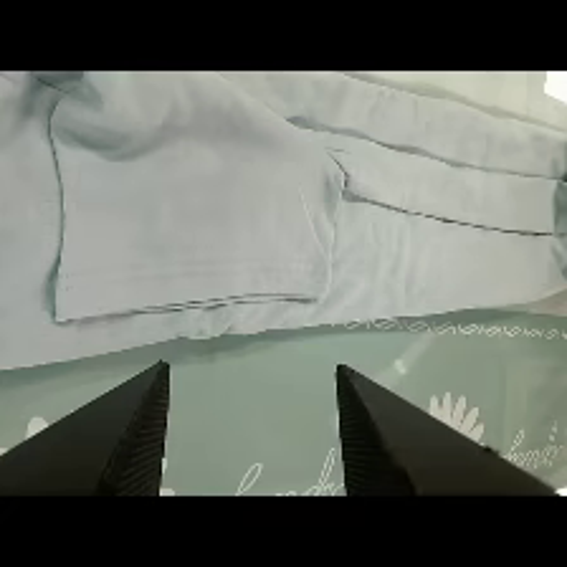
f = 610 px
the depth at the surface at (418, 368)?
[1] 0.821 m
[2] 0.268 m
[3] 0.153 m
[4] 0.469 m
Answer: 4
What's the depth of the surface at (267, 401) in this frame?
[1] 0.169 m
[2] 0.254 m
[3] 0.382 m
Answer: 3
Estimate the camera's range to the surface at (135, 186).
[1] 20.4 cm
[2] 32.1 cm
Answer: 2
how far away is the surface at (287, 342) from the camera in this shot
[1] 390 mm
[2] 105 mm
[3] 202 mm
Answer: 1
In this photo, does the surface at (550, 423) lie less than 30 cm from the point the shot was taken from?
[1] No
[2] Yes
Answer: 1
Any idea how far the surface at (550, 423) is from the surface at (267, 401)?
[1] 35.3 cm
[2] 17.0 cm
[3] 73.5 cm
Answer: 1
